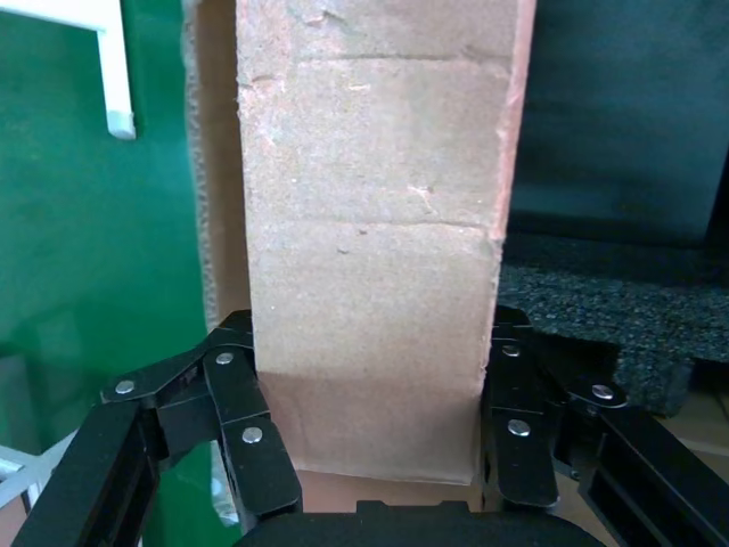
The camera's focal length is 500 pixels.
The spot at x=292, y=317 lies at roughly 117 mm from the camera.
The spot at x=392, y=392 is at a depth of 120 mm.
Seen from the camera, the spot at x=357, y=311 lies at a depth of 115 mm.
